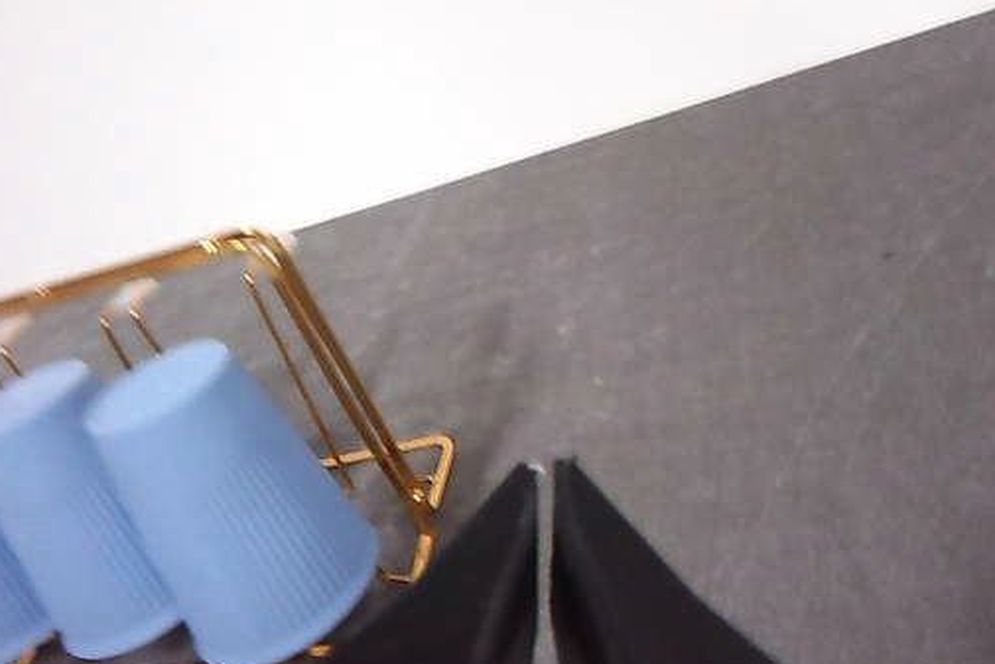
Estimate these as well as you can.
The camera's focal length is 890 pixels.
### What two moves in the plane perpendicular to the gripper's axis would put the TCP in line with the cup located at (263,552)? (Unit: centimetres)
You'd move 10.5 centimetres to the left and 14.5 centimetres down.

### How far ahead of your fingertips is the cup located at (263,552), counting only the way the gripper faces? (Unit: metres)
Around 0.172 metres to go.

